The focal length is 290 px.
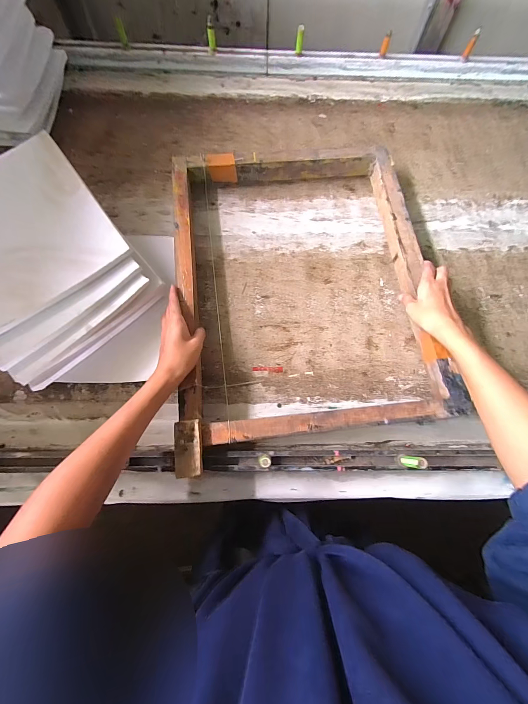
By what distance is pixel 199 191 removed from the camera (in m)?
0.56

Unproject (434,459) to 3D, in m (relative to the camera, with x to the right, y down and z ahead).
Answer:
(0.233, 0.146, 0.394)

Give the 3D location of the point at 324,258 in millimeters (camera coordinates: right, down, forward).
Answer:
(109, -170, 527)

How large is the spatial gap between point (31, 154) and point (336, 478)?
0.67 m

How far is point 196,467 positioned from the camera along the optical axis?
355 mm

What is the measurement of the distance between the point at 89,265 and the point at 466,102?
870 millimetres

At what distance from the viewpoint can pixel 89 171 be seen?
1.846 ft

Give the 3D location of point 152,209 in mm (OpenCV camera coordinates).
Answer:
(-213, -273, 554)

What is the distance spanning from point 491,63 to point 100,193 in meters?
0.91

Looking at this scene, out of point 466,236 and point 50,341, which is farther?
point 466,236

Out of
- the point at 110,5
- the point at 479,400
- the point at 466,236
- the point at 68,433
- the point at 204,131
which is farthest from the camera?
the point at 110,5

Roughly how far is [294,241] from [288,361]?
0.23m

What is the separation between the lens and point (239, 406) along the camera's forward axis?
443 millimetres

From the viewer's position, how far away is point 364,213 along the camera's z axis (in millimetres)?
561

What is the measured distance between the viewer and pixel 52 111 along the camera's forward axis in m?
0.60

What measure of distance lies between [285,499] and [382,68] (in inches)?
36.11

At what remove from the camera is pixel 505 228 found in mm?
555

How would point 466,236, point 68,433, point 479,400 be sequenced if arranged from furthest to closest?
point 466,236 > point 68,433 > point 479,400

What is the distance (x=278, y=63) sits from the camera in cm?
65.4

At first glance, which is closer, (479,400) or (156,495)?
(479,400)

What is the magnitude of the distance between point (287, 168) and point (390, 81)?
0.39 m

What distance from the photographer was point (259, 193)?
0.57 metres
